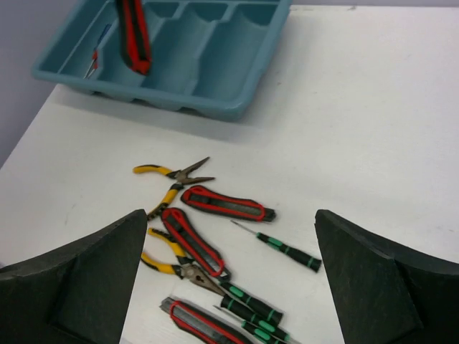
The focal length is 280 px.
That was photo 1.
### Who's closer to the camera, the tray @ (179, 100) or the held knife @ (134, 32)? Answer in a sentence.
The nearer one is the held knife.

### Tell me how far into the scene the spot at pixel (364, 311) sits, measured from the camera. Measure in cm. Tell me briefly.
Around 9.4 cm.

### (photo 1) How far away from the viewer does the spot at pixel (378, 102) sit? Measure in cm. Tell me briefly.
Roughly 45.1 cm.

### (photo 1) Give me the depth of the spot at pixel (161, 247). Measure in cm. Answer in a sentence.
It's about 45.3 cm away.

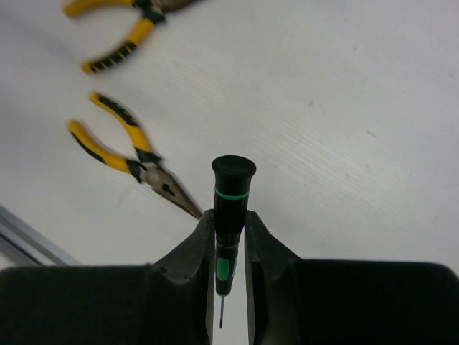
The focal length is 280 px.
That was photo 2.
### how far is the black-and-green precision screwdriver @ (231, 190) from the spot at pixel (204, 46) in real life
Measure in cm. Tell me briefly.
Looks like 20.6 cm.

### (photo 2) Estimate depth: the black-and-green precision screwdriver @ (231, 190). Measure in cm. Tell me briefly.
Depth: 12.2 cm.

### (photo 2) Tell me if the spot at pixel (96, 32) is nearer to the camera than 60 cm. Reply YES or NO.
YES.

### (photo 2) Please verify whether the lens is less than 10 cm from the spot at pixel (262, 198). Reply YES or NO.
NO.

